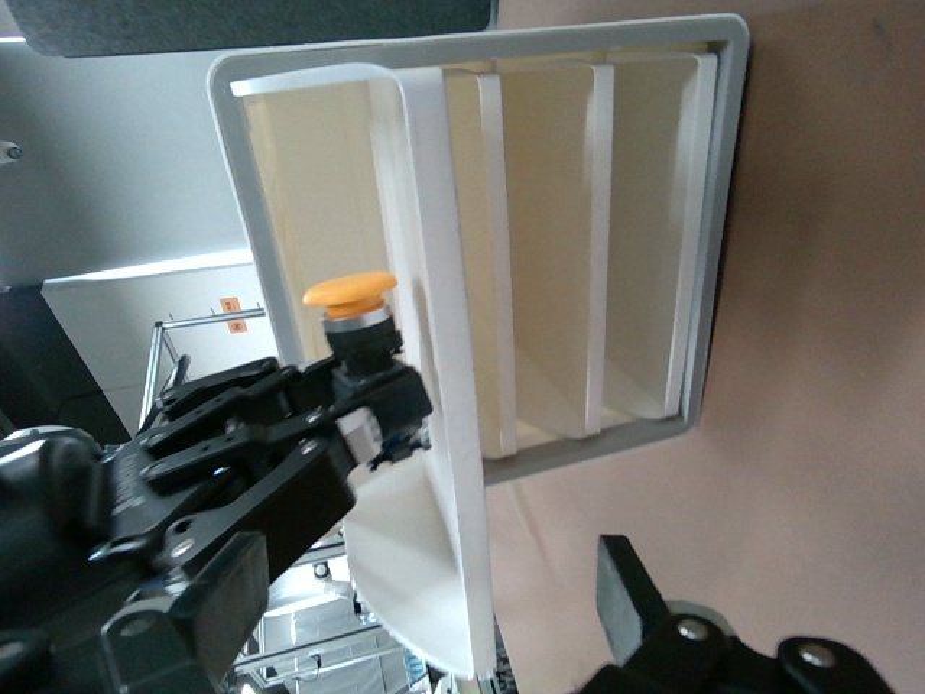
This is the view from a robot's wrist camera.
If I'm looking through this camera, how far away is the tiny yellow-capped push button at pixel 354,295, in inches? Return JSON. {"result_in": 9.6}
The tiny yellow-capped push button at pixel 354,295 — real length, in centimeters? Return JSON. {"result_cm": 3.7}
